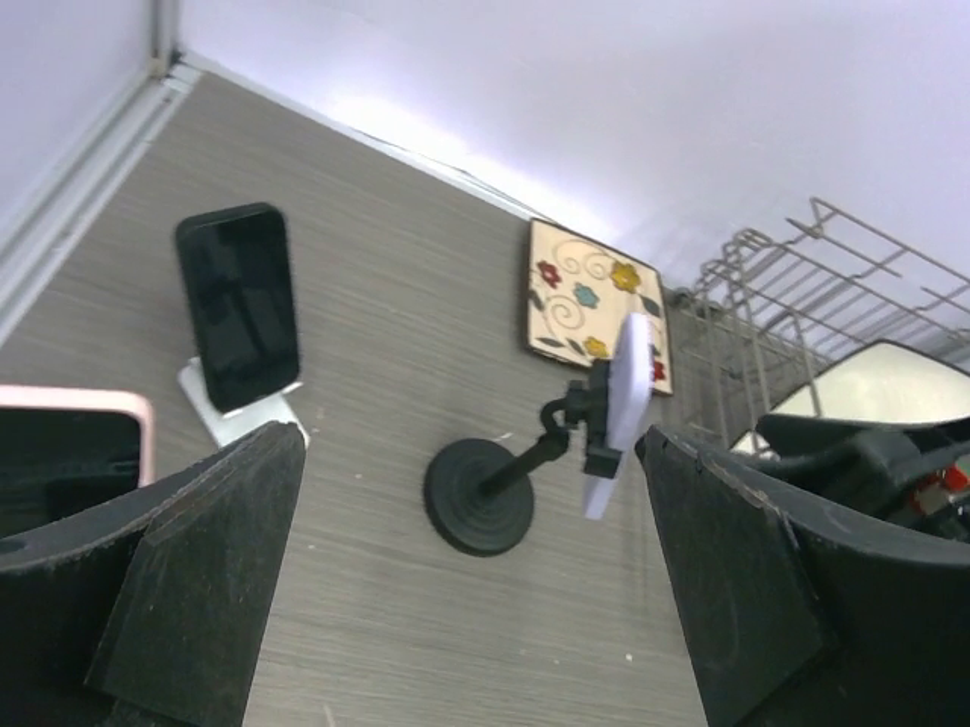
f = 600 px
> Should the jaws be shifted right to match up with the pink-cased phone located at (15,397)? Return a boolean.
false
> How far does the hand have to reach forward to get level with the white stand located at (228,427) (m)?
about 0.193 m
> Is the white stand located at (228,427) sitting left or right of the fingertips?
left
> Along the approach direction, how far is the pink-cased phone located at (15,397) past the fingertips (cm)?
about 7.7 cm
